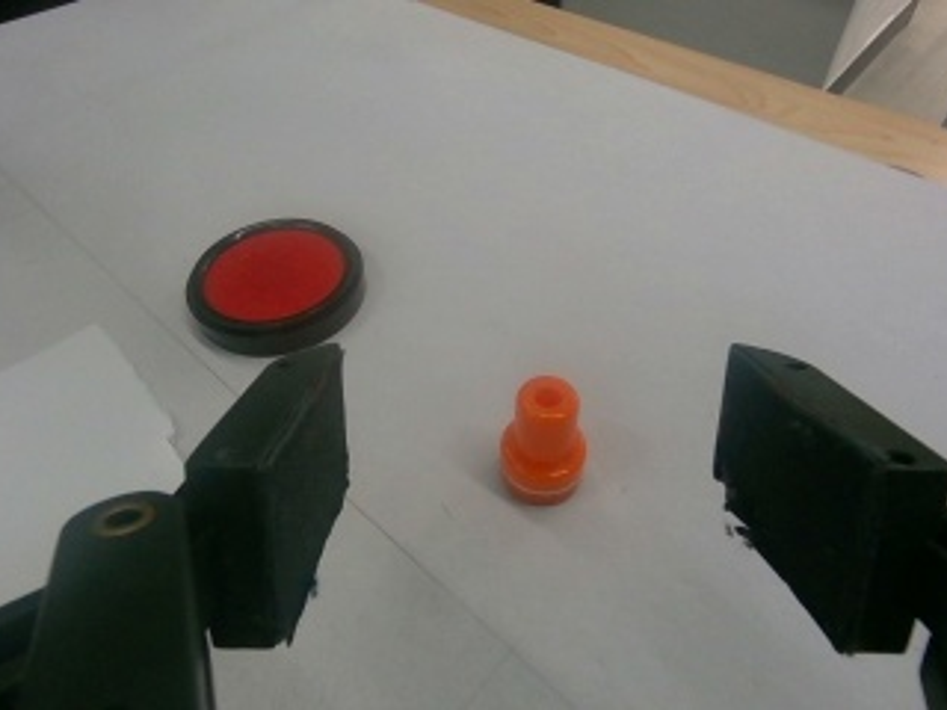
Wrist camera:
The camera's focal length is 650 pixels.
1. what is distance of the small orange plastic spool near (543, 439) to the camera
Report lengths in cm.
18 cm
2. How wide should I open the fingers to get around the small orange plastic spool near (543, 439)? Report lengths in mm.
24 mm
